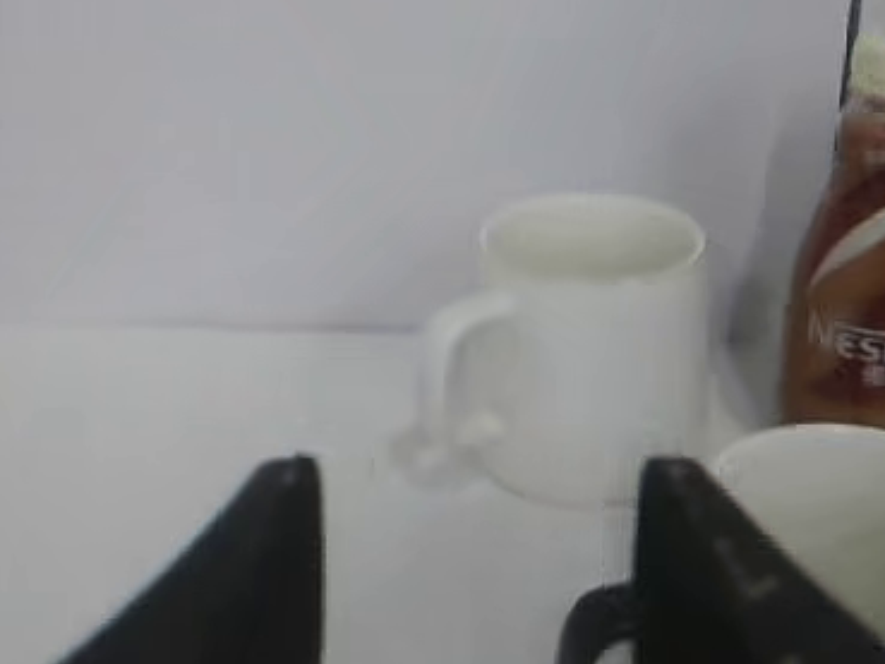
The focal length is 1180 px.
Edge to edge, the white mug at pixel (564, 375) spans 106 mm.
In this image, the depth of the white mug at pixel (564, 375) is roughly 411 mm.
